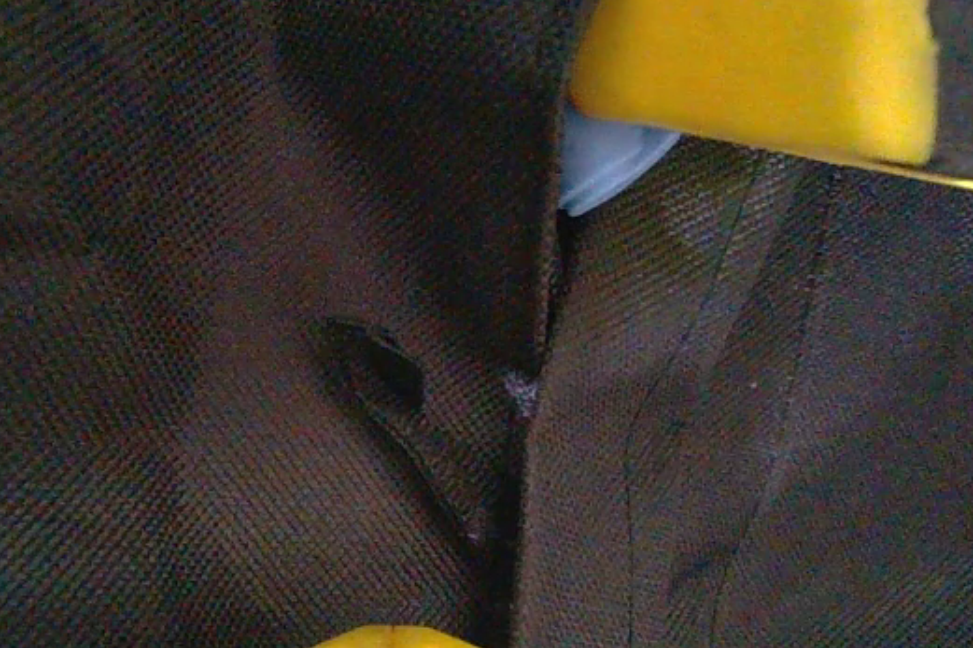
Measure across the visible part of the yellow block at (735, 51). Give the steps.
Physical size ≈ 3.4 cm
Opposite edges: (580, 48), (937, 55)
Apparent size = sqrt((937 - 580)^2 + (55 - 48)^2) = 357 px
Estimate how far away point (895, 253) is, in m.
0.13
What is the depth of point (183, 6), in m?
0.08
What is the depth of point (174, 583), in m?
0.09
